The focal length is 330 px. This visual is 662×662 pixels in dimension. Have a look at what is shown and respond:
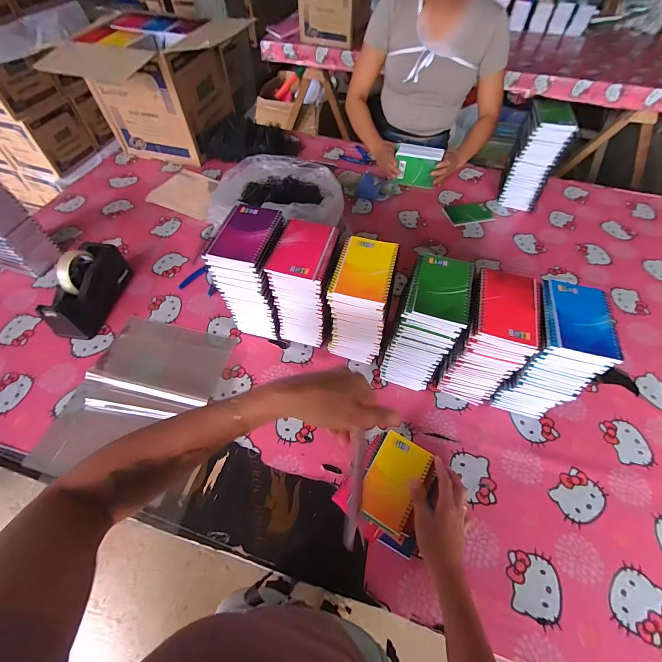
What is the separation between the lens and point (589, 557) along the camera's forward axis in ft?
1.64

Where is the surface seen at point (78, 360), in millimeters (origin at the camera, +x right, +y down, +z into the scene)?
(-518, 60, 673)

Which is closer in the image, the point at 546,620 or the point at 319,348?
the point at 546,620

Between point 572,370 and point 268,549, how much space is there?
53.2cm

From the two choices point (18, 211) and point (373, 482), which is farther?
point (18, 211)

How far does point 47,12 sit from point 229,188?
2.06 meters

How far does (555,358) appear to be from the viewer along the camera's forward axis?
47.9 centimetres

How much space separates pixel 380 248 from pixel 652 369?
2.137ft

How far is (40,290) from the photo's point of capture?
0.79 metres

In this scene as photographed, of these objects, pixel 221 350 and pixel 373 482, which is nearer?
pixel 373 482

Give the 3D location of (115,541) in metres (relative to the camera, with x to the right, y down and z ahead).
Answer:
(-0.799, 0.781, 1.212)

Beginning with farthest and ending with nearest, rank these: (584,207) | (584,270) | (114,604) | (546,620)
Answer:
(114,604) > (584,207) > (584,270) > (546,620)

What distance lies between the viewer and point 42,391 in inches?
24.71

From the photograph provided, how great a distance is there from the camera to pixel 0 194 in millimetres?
706

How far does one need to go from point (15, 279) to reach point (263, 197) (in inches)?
25.19

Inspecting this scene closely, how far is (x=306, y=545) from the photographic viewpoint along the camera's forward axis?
50.9 cm

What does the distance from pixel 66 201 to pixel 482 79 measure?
1330mm

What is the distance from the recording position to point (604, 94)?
1.63 metres

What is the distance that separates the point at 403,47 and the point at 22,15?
81.49 inches

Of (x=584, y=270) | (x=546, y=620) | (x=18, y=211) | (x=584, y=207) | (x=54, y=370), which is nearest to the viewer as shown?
(x=546, y=620)

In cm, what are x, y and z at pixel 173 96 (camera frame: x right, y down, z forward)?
(-44.8, -66.8, 93.2)

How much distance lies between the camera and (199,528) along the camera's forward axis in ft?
1.68

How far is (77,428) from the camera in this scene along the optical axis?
60.1 centimetres
